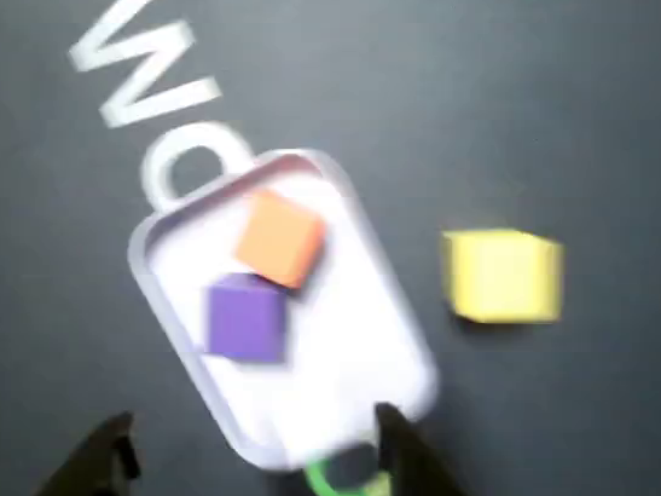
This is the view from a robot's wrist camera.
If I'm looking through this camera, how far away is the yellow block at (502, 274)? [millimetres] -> 134 mm
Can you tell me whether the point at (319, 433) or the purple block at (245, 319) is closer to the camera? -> the purple block at (245, 319)
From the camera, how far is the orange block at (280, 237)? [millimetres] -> 145 mm
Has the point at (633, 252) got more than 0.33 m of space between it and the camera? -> no
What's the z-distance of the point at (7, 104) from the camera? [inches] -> 6.5 in
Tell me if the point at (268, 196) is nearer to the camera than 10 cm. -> no
